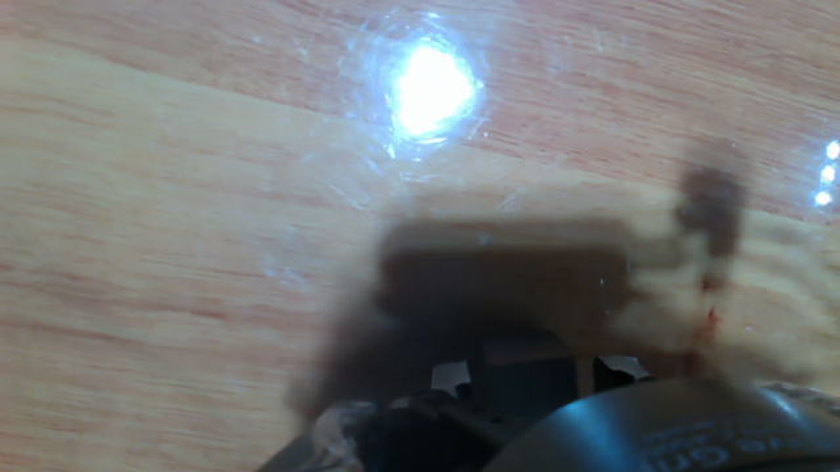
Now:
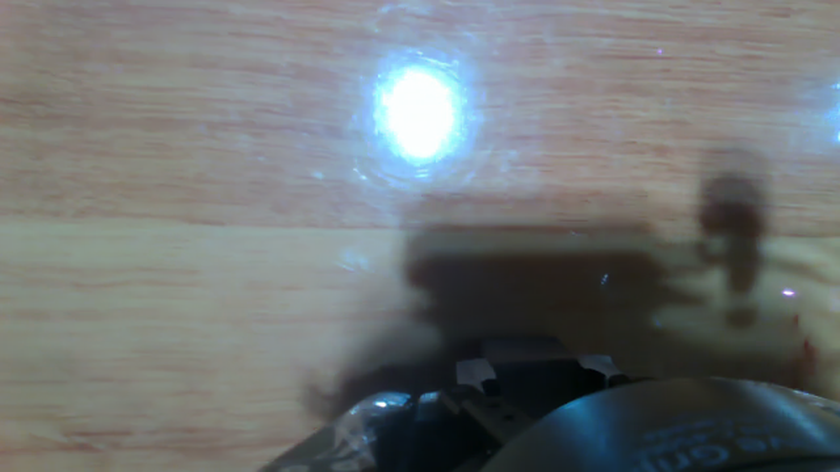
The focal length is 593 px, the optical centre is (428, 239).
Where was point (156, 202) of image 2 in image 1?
[80, 32]
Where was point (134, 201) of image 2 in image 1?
[58, 26]
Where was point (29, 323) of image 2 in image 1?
out of view
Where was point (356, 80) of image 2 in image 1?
out of view
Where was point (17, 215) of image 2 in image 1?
out of view
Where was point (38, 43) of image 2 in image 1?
out of view
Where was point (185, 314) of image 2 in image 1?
[90, 156]
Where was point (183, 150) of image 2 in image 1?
out of view
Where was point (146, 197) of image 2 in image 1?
[71, 24]
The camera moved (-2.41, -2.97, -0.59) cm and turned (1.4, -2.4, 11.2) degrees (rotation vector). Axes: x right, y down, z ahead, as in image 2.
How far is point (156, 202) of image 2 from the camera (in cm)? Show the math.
In image 1: (80, 32)
Lens distortion: small
With the camera's turn undone = (80, 32) rotated by (-1.4, 2.4, -11.2) degrees = (84, 120)
Shift in y = 120 - 202 = -82 px
Pixels from centre = 120 - 239 = -119 px
Depth = (focal length · move down - pixels from centre · move ahead) / shift = (593 · (-2.97) - (-119) · (-0.59)) / (-82) = (-1761.21 - 70.21) / (-82) = -1831.42 / (-82) = 22.3 cm
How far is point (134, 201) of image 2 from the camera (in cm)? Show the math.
In image 1: (58, 26)
Lens distortion: small
With the camera's turn undone = (58, 26) rotated by (-1.4, 2.4, -11.2) degrees = (62, 118)
Shift in y = 118 - 201 = -83 px
Pixels from centre = 118 - 239 = -121 px
Depth = (focal length · move down - pixels from centre · move ahead) / shift = (593 · (-2.97) - (-121) · (-0.59)) / (-83) = (-1761.21 - 71.39) / (-83) = -1832.6 / (-83) = 22.1 cm
